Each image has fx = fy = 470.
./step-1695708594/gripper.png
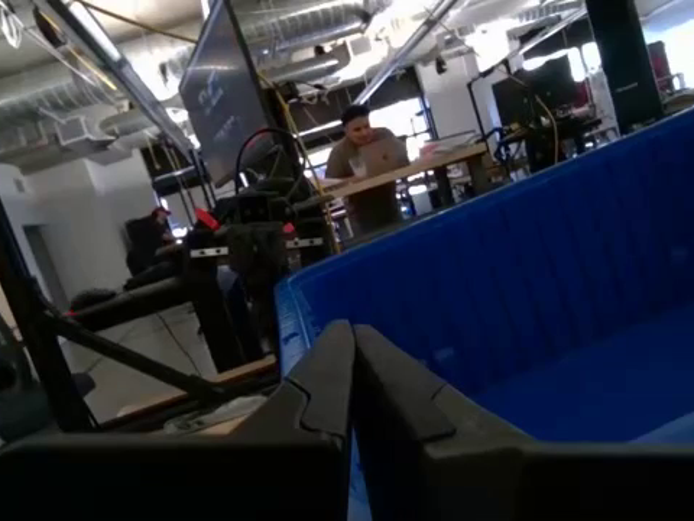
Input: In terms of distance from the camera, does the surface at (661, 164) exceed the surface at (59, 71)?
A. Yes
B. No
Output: B
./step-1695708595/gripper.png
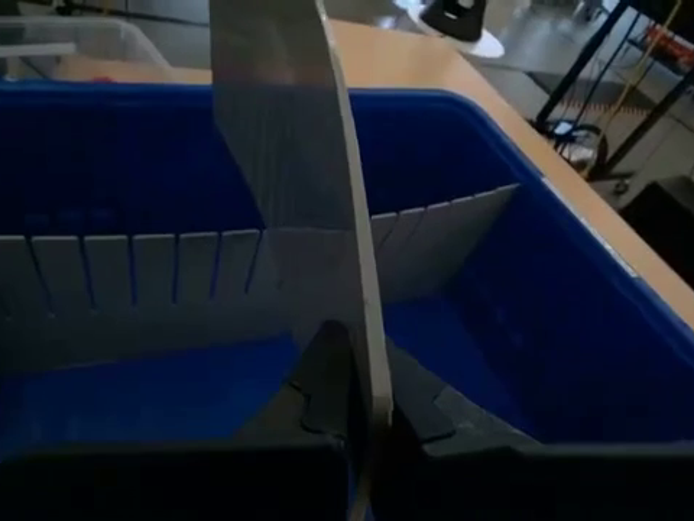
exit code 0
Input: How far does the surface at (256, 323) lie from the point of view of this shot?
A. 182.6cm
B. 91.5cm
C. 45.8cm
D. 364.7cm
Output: C
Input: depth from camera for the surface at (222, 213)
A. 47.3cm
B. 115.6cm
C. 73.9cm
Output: A
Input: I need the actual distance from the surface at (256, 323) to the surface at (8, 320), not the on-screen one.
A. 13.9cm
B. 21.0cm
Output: B
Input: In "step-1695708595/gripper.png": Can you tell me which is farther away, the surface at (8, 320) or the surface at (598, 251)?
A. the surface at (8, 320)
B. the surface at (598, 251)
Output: B
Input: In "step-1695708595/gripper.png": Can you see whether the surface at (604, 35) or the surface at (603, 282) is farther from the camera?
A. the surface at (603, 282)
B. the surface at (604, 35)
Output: B
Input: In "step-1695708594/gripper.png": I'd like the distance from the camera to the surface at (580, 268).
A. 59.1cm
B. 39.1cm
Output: A
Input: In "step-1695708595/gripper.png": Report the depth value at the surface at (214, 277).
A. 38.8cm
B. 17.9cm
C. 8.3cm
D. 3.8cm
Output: A
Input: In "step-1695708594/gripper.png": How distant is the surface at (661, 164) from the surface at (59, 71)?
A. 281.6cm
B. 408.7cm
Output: B
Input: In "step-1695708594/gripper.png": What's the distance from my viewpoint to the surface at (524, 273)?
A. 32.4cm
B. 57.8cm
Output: B
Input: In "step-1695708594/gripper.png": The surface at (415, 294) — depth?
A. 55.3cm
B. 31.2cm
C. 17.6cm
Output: A
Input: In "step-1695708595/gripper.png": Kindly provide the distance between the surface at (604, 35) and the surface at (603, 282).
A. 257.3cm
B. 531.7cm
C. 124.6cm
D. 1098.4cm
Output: A
